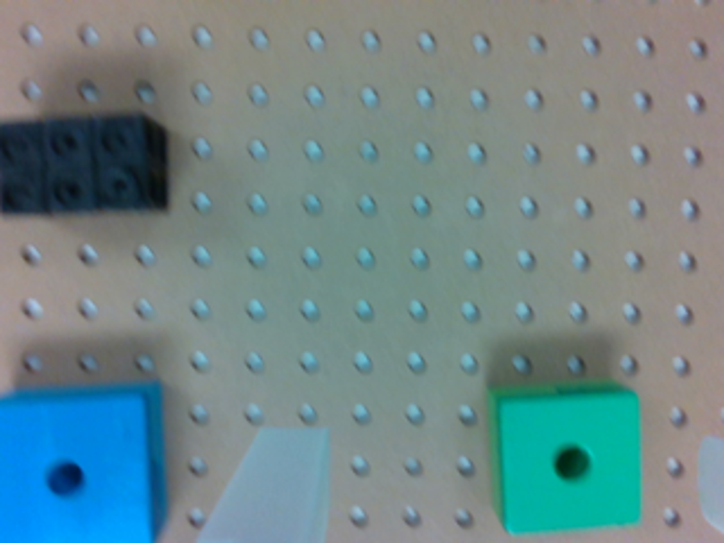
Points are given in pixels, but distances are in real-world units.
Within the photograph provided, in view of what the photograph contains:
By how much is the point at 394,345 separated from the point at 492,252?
0.207ft

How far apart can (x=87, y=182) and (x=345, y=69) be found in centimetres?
12.3

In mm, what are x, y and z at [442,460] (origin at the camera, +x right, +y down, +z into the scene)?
(38, 91, 332)

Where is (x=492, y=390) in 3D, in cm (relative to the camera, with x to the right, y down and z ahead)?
(6.1, 5.7, 32.8)

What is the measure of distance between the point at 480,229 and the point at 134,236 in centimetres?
16.0

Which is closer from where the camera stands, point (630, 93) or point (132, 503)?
point (132, 503)

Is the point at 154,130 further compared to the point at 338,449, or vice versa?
the point at 338,449

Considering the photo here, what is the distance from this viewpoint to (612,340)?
0.33 meters

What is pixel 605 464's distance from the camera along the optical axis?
0.30m

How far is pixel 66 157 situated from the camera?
0.916 ft

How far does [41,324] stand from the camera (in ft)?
1.05

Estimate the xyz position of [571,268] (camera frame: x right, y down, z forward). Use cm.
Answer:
(9.8, -0.1, 32.8)

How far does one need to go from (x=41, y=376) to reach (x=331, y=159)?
0.547 feet

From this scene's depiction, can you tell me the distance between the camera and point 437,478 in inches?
13.09

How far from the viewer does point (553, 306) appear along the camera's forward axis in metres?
0.33

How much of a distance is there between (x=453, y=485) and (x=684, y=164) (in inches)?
7.33

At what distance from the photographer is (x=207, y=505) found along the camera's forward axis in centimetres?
33.0

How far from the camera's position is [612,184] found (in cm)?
32.6

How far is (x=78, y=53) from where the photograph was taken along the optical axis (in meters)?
0.31

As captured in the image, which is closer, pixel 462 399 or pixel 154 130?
pixel 154 130

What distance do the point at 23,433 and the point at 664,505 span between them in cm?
29.4
